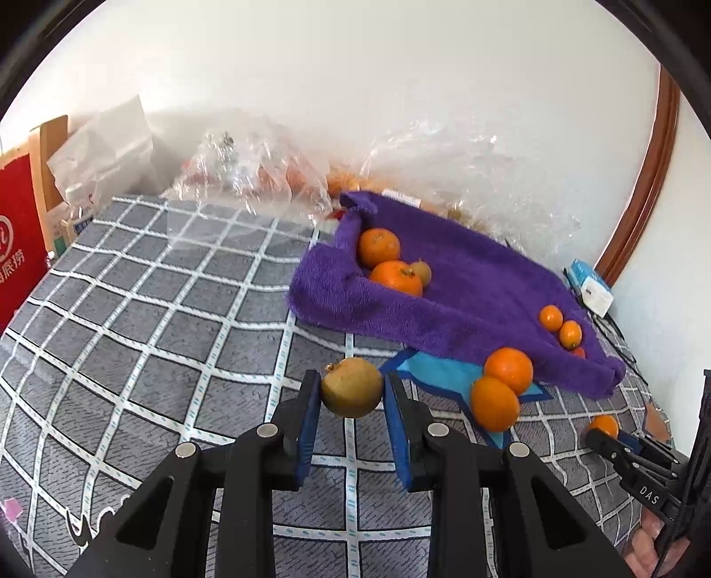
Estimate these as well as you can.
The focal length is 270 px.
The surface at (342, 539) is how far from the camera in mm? 89 millimetres
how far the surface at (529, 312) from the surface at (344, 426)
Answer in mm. 269 millimetres
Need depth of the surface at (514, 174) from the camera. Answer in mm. 391 millimetres
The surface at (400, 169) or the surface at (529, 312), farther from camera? the surface at (400, 169)
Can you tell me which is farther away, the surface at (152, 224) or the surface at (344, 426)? the surface at (152, 224)
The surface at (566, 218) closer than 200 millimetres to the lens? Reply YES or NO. NO
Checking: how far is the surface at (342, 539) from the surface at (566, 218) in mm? 535 millimetres
